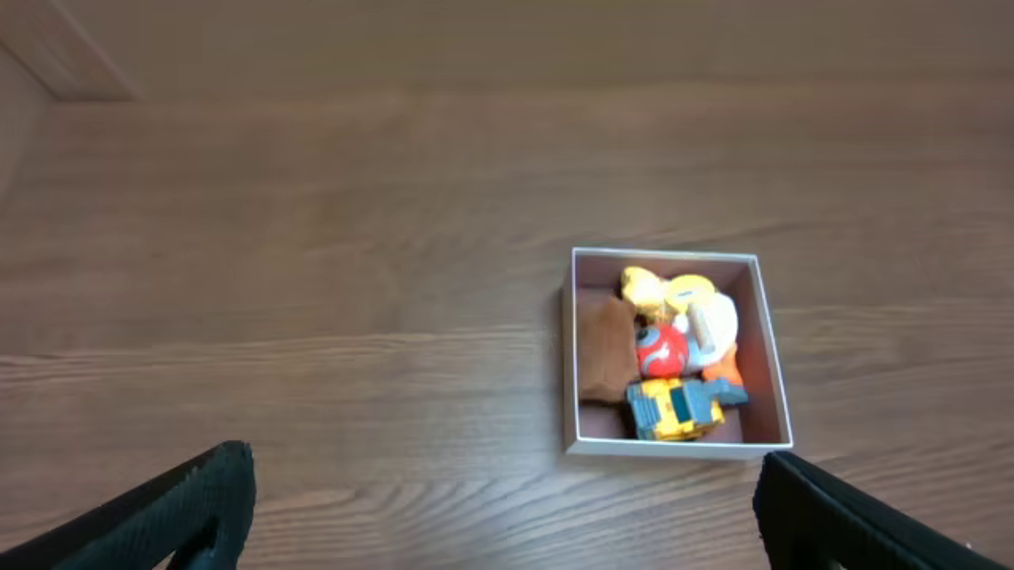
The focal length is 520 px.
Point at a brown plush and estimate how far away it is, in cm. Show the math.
Pixel: (607, 353)
Endpoints: (579, 346), (634, 344)
Apparent size = √((634 - 579)² + (346 - 344)²) = 55 px
Physical size ≈ 5.5 cm
Depth = focal length × physical size / apparent size = 520 × 5.5 / 55 = 52.0 cm
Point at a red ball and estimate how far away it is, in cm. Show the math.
Pixel: (663, 350)
Endpoints: (663, 325), (663, 377)
Apparent size = 377 - 325 = 52 px
Physical size ≈ 5.1 cm
Depth = focal length × physical size / apparent size = 520 × 5.1 / 52 = 51.0 cm
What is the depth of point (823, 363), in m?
0.57
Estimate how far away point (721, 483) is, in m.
0.52
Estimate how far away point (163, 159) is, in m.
0.66
